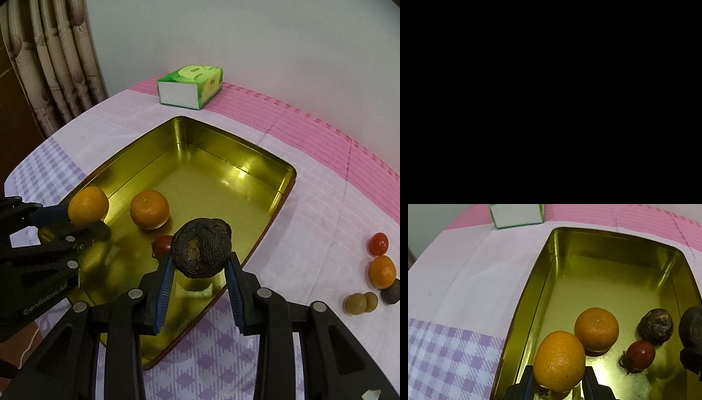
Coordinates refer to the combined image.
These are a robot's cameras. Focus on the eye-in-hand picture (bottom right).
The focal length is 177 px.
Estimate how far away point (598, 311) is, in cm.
15.8
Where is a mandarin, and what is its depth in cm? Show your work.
Position in the image: (596, 328)
Endpoints: (585, 310), (608, 350)
Apparent span = sqrt((608 - 585)**2 + (350 - 310)**2) = 46 px
Physical span ~ 4.2 cm
Distance = focal length * physical span / apparent span = 177 * 4.2 / 46 = 16.2 cm
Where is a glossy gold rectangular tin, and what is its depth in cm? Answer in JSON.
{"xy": [614, 268], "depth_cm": 22.3}
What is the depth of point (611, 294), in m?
0.202
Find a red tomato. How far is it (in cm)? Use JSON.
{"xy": [640, 356], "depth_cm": 14.1}
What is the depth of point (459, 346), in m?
0.180
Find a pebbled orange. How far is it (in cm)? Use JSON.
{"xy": [559, 361], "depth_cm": 10.0}
